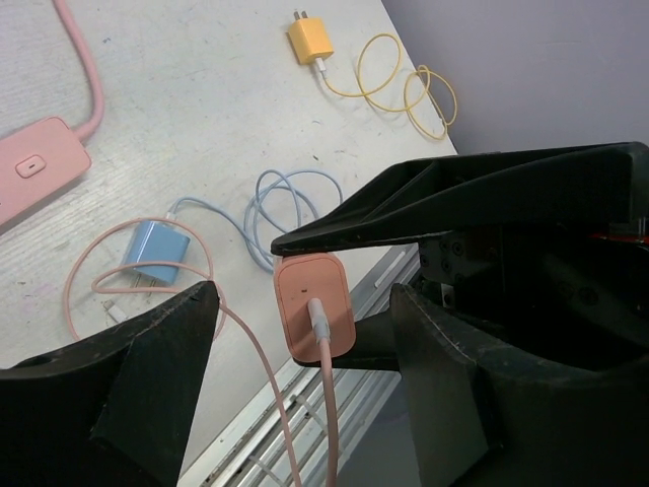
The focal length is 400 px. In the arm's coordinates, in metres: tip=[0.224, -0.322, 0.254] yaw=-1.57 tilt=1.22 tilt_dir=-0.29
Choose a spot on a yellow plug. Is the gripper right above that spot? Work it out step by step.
Yellow plug: pixel (307, 32)
Going straight down, the gripper lands at: (298, 292)
Gap right in the image ≈ 0.140 m
Gap up in the image ≈ 0.326 m
Image right, in the arm's axes = (cos(yaw), sin(yaw)) = (cos(-1.57), sin(-1.57)) = (0.001, -1.000)
Image up, in the arm's axes = (-sin(yaw), cos(yaw)) = (1.000, 0.001)
Move = gap right × image right + gap up × image up = 0.140 × (0.001, -1.000) + 0.326 × (1.000, 0.001) = (0.326, -0.140) m
Target = tip + move = (0.224, -0.322) + (0.326, -0.140) = (0.550, -0.462) m
Length of the move = √(0.326² + (-0.140)²) = 0.355 m
Lined up (within 0.02 m)? 0.355 ≥ 0.02, so no
